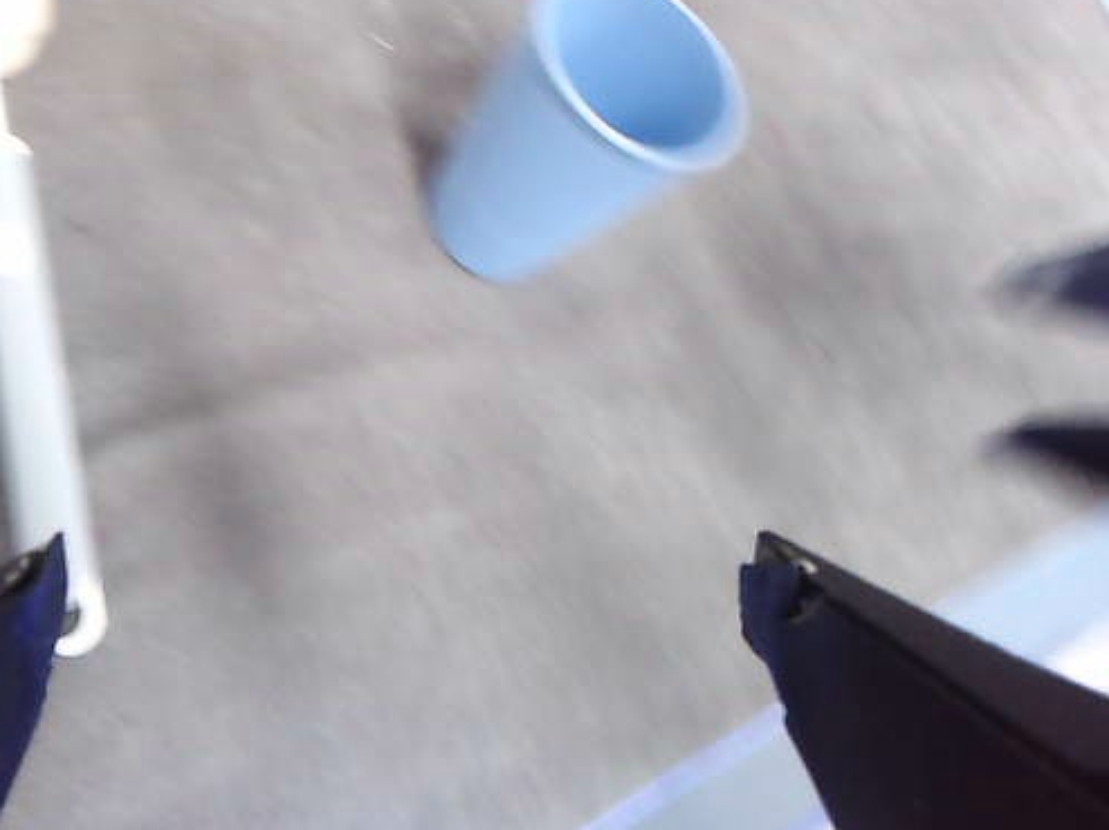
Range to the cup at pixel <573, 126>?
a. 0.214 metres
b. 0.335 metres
b
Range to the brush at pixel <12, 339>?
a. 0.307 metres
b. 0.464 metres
a
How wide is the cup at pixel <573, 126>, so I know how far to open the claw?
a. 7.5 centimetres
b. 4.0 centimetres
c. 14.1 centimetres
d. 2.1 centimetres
a
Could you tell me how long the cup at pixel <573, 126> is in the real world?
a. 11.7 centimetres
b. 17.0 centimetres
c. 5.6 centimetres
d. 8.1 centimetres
a
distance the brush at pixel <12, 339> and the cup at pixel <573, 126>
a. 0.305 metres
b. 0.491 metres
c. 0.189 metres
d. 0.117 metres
c
